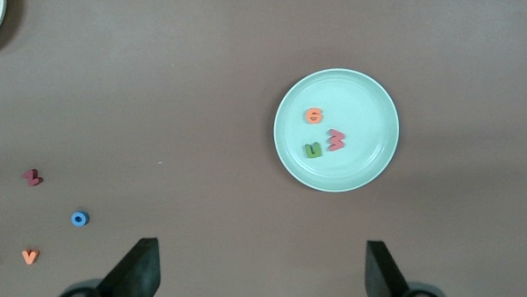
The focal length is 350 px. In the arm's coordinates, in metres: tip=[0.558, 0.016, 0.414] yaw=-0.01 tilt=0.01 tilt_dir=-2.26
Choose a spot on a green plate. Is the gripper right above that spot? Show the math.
Green plate: pixel (346, 169)
Where the gripper would land: (281, 127)
Error right in the image ≈ 0.107 m
Error up in the image ≈ -0.074 m
Image right, in the arm's axes = (cos(yaw), sin(yaw)) = (cos(-0.01), sin(-0.01)) = (1.000, -0.010)
Image up, in the arm's axes = (-sin(yaw), cos(yaw)) = (0.010, 1.000)
Move = error right × image right + error up × image up = 0.107 × (1.000, -0.010) + (-0.074) × (0.010, 1.000) = (0.106, -0.075) m
Goal = tip + move = (0.558, 0.016) + (0.106, -0.075) = (0.664, -0.059) m
Distance to move = √(0.106² + (-0.075)²) = 0.130 m
Lined up (within 0.02 m)? 0.130 ≥ 0.02, so no
